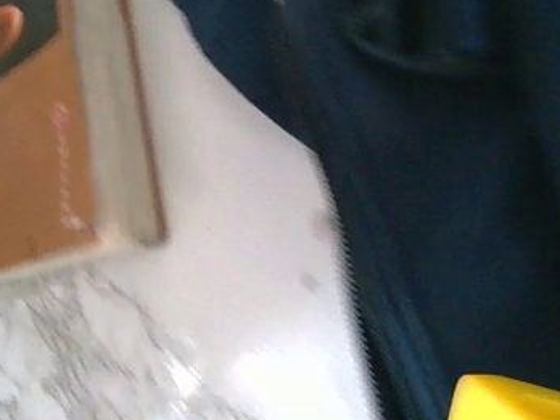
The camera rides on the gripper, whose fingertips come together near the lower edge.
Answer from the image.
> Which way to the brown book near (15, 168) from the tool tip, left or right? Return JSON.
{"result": "left"}
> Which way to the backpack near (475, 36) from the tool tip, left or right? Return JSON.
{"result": "right"}
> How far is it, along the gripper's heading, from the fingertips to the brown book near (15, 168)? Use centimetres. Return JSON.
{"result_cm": 11.3}
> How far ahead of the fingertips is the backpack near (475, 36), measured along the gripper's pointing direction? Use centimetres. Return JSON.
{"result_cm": 3.3}
